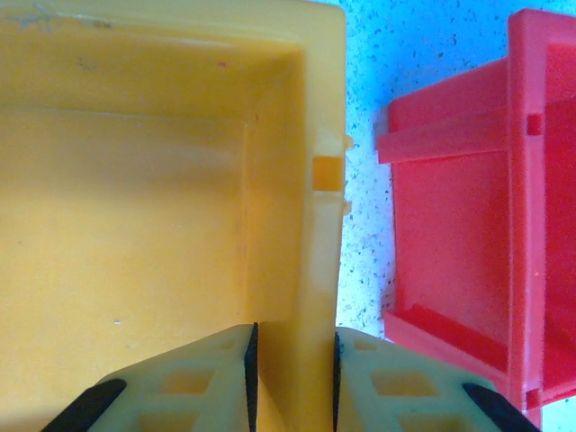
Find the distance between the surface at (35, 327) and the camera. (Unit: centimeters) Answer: 12.3 cm
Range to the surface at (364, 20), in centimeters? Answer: 17.2 cm
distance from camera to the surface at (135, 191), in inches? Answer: 5.0 in
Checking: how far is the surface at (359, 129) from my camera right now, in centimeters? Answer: 17.5 cm
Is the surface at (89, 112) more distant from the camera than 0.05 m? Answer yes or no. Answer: yes
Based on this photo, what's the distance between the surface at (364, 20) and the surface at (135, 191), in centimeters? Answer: 13.6 cm
